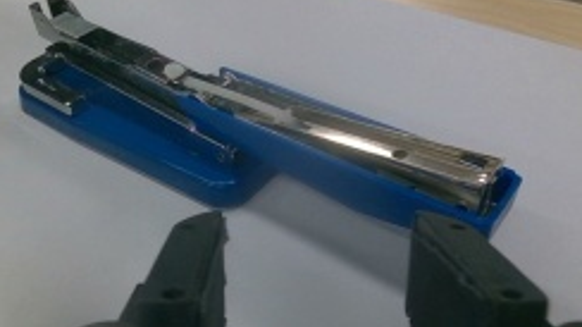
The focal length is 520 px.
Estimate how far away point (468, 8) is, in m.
0.334
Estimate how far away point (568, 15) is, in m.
0.320
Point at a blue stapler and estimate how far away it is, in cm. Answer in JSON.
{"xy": [213, 132], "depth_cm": 18.5}
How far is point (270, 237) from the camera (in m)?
0.177
